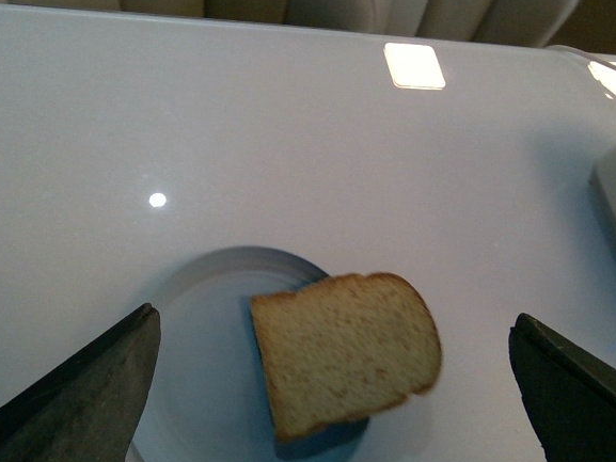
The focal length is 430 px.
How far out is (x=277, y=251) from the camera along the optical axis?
1.278 ft

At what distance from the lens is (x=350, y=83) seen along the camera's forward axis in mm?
559

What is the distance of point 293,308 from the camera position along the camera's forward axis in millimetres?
341

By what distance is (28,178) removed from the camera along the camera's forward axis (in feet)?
1.285

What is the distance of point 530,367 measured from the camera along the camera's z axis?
9.2 cm

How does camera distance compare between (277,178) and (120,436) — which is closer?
(120,436)

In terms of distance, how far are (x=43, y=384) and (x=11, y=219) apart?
1.229 feet

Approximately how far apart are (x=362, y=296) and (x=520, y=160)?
323 mm

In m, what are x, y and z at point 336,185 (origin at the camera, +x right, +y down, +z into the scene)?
(0.031, -0.050, 0.463)

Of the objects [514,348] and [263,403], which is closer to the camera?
[514,348]

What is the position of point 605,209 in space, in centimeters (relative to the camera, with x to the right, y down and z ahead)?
(35.2, -2.5, 51.0)

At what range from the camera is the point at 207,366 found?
0.333 m

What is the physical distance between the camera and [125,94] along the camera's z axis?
0.470 meters

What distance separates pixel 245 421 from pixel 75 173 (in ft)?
0.927

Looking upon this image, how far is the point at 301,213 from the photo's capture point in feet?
1.415

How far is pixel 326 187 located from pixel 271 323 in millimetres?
178

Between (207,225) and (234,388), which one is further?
(207,225)
